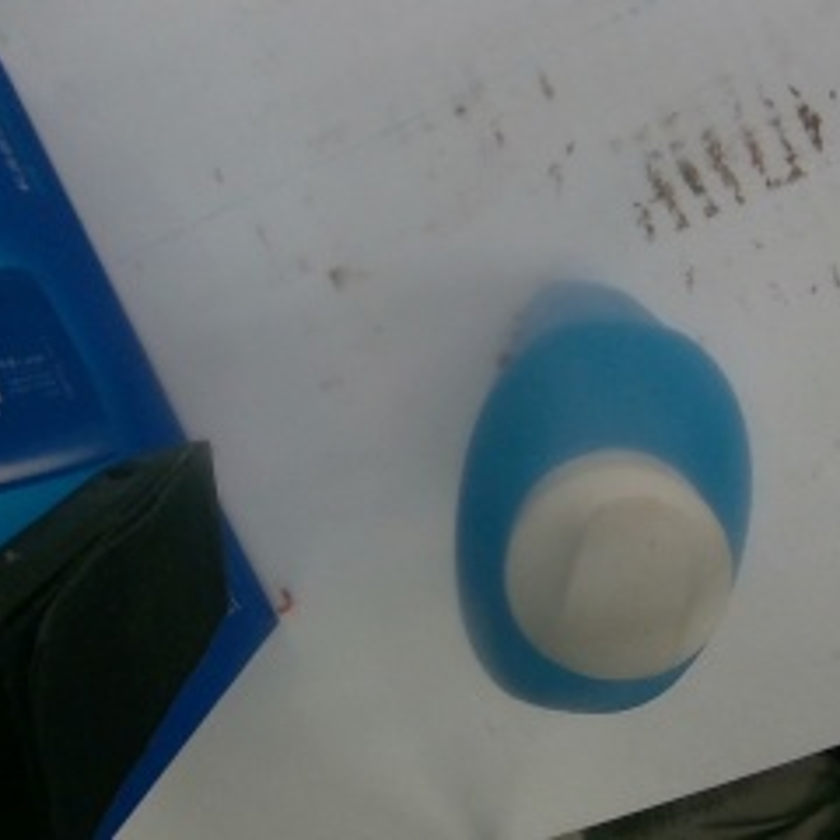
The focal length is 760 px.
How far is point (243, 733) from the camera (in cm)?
33.3
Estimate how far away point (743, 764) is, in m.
0.32
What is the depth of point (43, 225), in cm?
26.5
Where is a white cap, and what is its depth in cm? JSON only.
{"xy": [621, 565], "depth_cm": 10.8}
